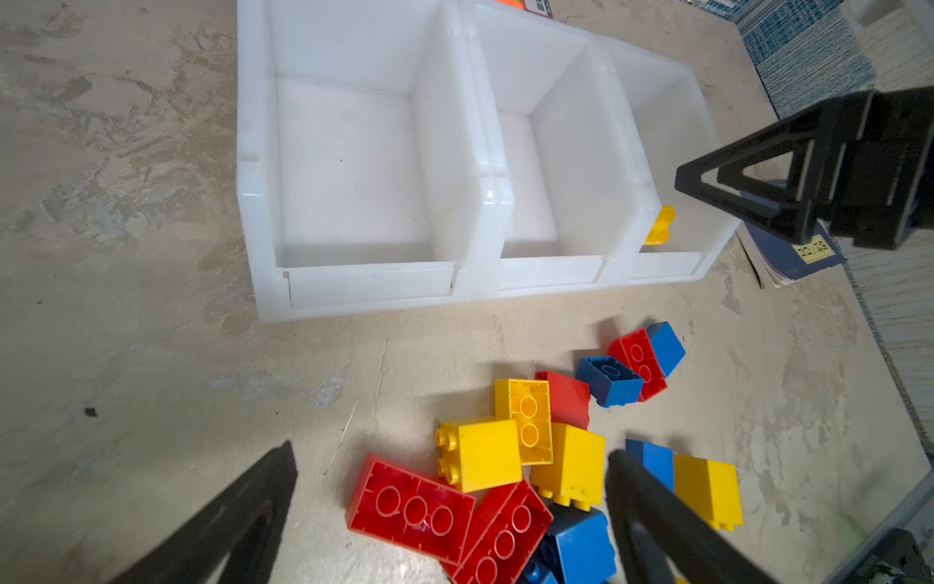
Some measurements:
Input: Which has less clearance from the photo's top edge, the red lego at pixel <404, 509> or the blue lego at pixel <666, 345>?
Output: the blue lego
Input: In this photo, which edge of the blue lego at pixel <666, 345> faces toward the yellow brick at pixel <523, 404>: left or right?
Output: left
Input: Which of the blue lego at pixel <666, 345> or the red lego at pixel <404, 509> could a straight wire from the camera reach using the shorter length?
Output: the red lego
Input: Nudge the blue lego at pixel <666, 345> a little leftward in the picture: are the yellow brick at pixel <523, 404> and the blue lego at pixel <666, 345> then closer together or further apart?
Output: closer together
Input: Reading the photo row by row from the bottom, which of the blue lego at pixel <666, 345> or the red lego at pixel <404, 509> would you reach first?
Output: the red lego
